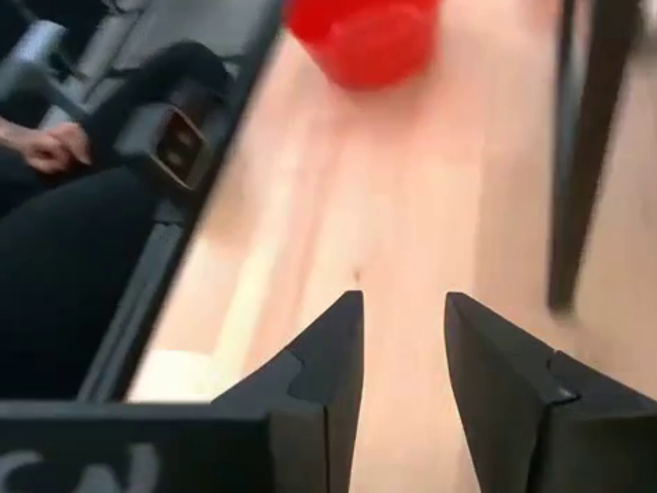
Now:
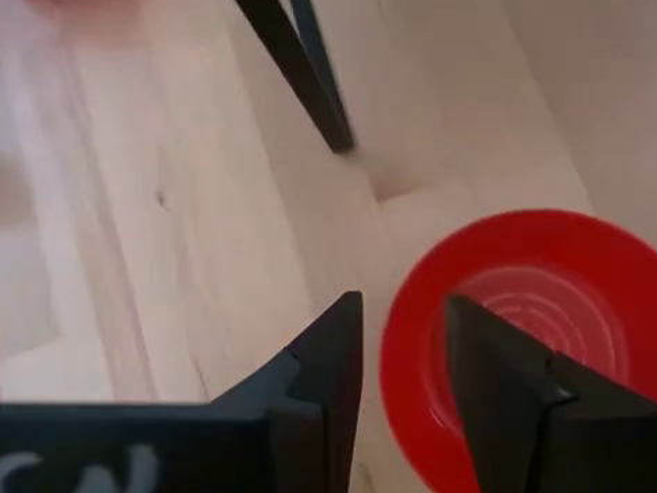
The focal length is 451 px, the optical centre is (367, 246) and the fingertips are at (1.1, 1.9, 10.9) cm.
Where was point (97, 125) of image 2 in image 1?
[336, 197]
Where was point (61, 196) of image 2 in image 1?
[277, 240]
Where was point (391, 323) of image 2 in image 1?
out of view
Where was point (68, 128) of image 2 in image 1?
[312, 189]
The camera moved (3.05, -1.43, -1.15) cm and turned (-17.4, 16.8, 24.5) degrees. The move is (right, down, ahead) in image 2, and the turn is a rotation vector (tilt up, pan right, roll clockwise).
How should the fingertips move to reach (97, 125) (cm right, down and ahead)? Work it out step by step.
In image 1: (336, 197)
Lens distortion: too large to triangulate
Depth by eye ≈ 26.9 cm
Right of the camera ≈ -16.3 cm
Down from the camera ≈ -7.3 cm
From the fingertips = (right, down, depth) - fingertips = (-16.3, -7.3, 26.9) - (1.1, 1.9, 10.9) = (-17.4, -9.2, 16.0) cm
Between the fingers? no
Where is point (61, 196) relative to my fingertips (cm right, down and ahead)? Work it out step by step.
In image 1: (277, 240)
Lens distortion: small, but the point shifts too little to triangulate reliably
Depth by eye ≈ 26.5 cm
Right of the camera ≈ -18.2 cm
Down from the camera ≈ -3.0 cm
From the fingertips = (right, down, depth) - fingertips = (-18.2, -3.0, 26.5) - (1.1, 1.9, 10.9) = (-19.3, -4.9, 15.6) cm
Between the fingers? no
